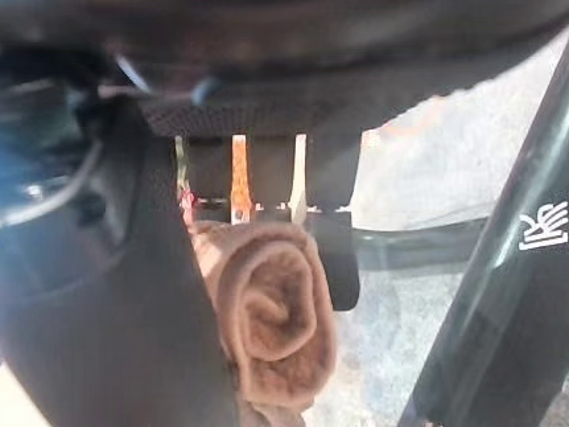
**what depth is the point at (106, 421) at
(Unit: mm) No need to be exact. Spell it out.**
sixty-two millimetres

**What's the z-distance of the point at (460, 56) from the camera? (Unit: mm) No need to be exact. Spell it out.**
fifty-six millimetres

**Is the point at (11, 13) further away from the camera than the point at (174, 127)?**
no

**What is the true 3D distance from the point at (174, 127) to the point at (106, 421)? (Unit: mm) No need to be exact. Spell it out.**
fifty-two millimetres

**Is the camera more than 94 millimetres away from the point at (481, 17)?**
no

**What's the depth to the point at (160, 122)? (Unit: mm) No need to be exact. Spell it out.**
sixty-two millimetres

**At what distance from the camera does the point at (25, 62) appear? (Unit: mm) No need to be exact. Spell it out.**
forty-six millimetres

